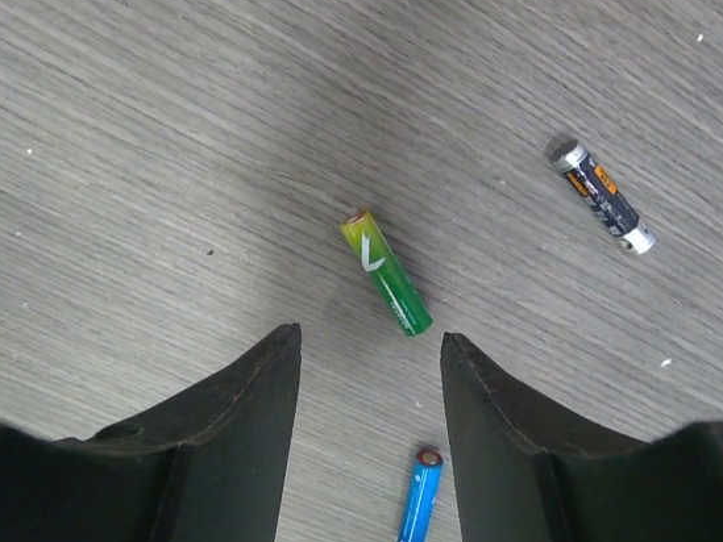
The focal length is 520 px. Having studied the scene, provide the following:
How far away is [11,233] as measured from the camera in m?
0.16

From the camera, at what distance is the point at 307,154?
6.07 inches

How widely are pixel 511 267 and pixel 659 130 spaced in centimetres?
6.1

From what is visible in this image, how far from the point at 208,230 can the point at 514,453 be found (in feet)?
0.39

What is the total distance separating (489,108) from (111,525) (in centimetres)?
13.9

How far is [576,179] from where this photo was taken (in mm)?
151

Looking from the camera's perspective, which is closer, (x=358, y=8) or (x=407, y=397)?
(x=358, y=8)

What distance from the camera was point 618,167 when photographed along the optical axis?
158mm

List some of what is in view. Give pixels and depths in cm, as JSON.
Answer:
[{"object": "worktop", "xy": [153, 119], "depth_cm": 15.0}, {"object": "green battery", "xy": [386, 290], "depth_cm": 15.9}]

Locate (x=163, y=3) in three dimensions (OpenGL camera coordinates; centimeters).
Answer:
(-5.3, 7.2, -14.0)

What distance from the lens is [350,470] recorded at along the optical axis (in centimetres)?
19.0

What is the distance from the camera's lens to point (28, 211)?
156mm

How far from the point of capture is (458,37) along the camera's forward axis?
14.5cm

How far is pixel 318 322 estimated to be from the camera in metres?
0.17

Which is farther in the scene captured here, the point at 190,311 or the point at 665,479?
the point at 190,311

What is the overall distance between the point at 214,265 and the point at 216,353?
0.03m

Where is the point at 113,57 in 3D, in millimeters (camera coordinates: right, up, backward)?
(-68, 59, -144)
